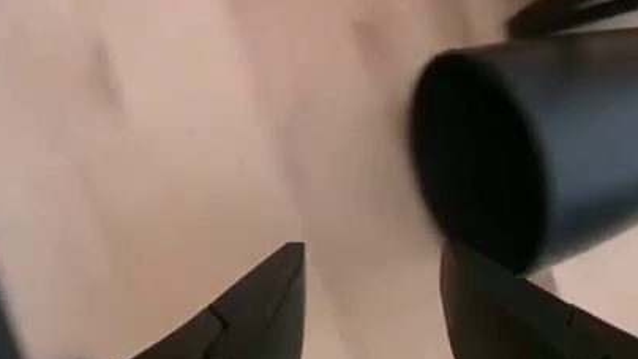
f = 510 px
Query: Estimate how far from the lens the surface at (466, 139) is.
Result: 19.4 cm
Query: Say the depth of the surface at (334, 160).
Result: 19.9 cm
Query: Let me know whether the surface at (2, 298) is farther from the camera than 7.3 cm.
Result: yes
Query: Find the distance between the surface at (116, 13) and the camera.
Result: 18.7 cm
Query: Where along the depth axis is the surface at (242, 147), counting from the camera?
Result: 19.2 cm
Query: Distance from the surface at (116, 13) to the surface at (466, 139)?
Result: 13.9 cm
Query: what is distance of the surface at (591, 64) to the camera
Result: 16.1 cm
